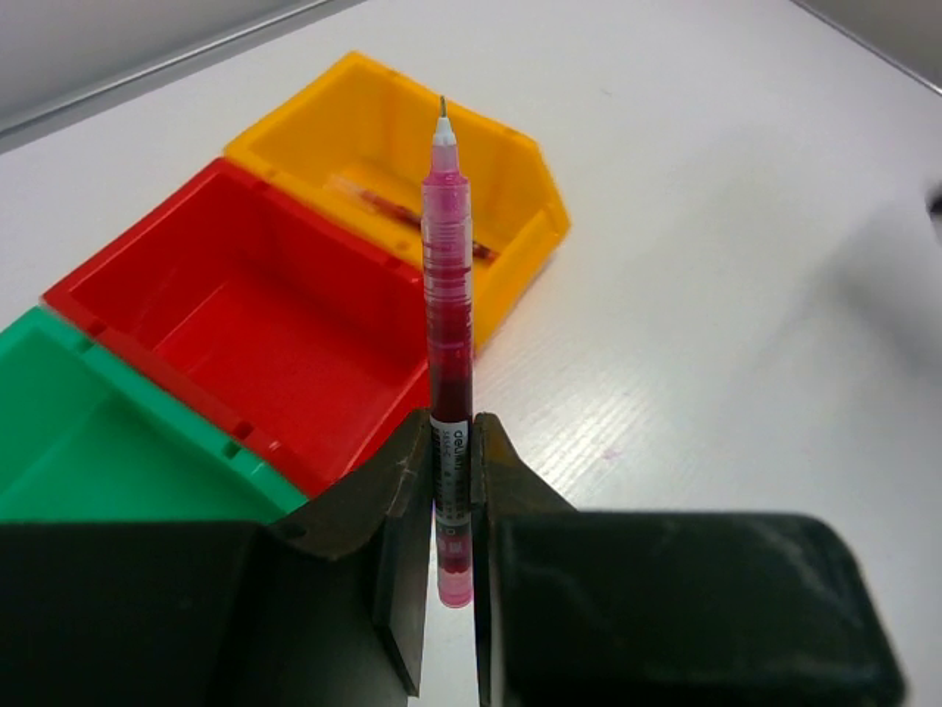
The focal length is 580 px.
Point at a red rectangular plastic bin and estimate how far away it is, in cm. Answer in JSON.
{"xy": [267, 315], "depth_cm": 35.8}
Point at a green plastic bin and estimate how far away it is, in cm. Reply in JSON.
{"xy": [99, 445], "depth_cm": 31.5}
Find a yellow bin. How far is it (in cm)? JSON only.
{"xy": [358, 128], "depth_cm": 40.3}
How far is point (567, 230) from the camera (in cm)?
38.0
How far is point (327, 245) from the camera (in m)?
0.310
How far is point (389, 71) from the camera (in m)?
0.365
